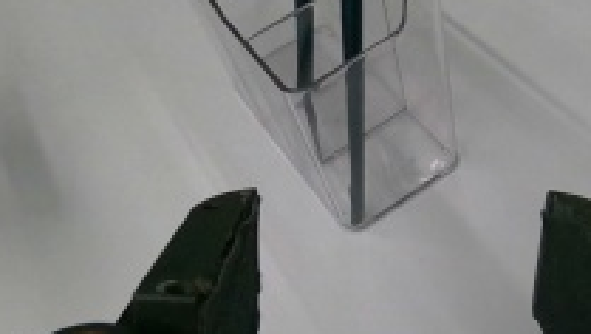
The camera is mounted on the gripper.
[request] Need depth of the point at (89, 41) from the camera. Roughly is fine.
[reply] ~40 cm
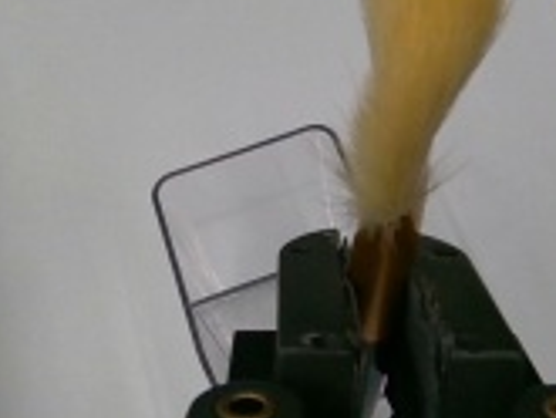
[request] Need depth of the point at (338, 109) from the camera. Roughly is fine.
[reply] ~37 cm
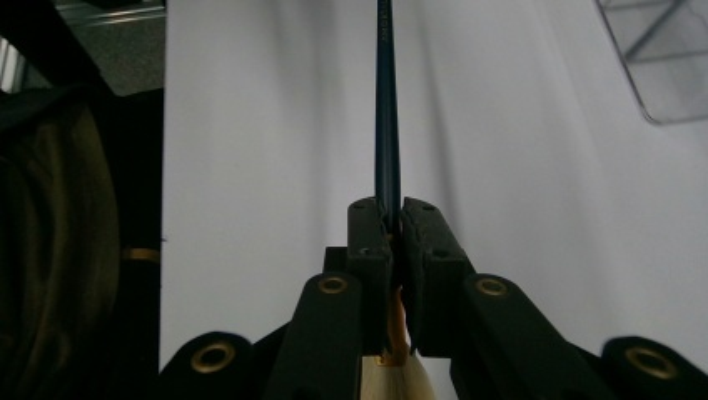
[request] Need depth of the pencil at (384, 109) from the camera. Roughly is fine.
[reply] ~11 cm
